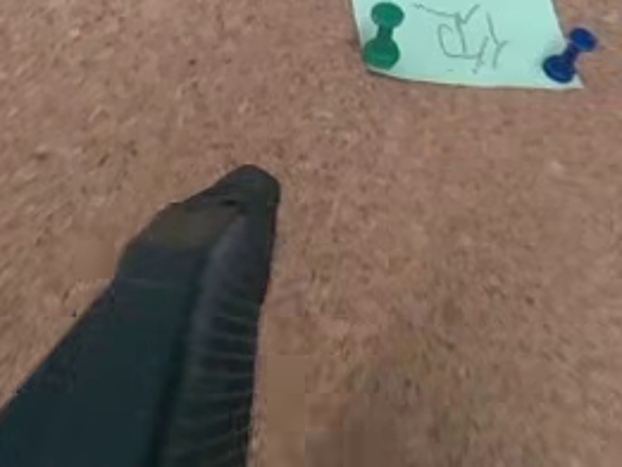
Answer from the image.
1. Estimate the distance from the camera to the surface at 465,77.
19.8 centimeters.
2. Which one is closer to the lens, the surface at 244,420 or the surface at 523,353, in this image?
The surface at 244,420.
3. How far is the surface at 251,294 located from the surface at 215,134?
8.4 centimeters.
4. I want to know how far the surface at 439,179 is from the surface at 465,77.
2.9 centimeters.
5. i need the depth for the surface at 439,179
18.3 centimeters.
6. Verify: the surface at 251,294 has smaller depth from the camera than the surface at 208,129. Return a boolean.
True
